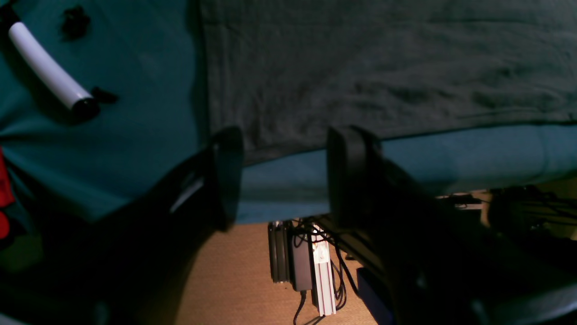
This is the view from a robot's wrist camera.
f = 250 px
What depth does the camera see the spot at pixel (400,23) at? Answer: Around 21.4 cm.
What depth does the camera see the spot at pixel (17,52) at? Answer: Around 18.8 cm.
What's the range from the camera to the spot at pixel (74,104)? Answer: Around 17.9 cm.
